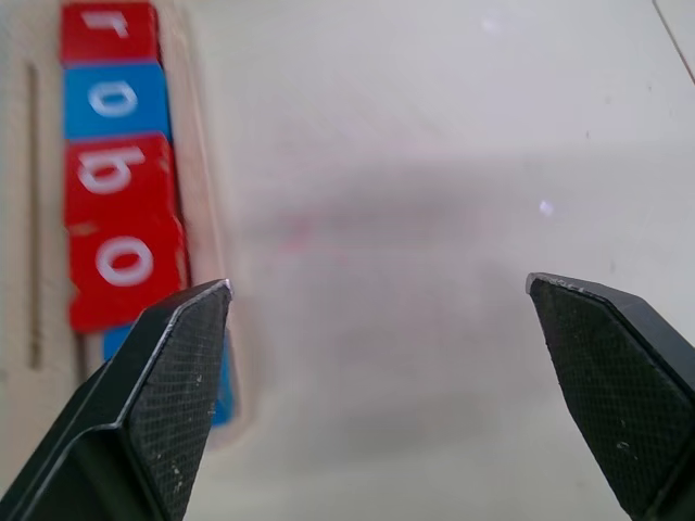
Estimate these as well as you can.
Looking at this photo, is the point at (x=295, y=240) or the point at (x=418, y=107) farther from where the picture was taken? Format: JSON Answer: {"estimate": "point at (x=418, y=107)"}
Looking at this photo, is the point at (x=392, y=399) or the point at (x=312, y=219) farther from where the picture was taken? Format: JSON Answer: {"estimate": "point at (x=312, y=219)"}
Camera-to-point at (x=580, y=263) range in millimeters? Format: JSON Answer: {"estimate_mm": 135}
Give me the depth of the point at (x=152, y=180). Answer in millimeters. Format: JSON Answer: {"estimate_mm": 130}
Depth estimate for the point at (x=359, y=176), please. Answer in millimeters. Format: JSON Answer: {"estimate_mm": 143}
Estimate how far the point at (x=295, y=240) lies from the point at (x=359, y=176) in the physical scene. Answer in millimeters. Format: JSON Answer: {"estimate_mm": 32}
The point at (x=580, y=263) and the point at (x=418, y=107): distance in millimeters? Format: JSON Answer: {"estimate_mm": 76}
